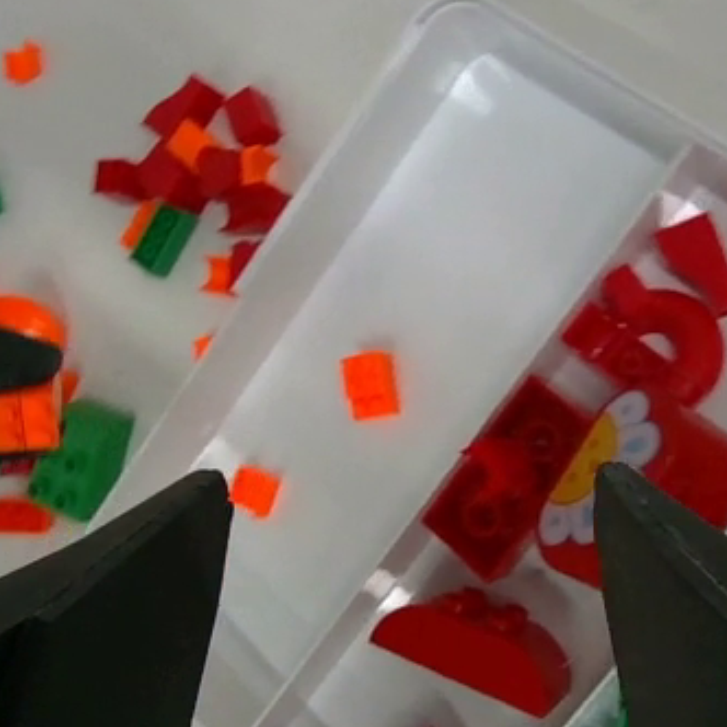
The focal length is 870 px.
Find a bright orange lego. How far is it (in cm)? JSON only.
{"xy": [371, 373], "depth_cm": 32.4}
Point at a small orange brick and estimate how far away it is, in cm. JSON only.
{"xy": [189, 139], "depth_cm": 36.7}
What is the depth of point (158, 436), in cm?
33.3
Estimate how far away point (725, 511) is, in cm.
25.1
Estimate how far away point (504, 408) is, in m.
0.286
